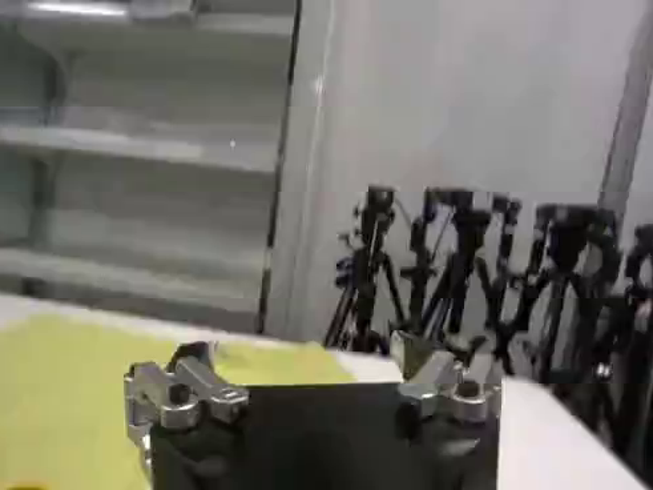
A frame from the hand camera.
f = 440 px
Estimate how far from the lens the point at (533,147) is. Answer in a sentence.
In camera coordinates, the point at (533,147) has a depth of 1.63 meters.
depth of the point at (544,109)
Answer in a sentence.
The point at (544,109) sits 1.60 meters from the camera.
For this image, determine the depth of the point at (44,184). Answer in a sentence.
The depth of the point at (44,184) is 1.53 meters.
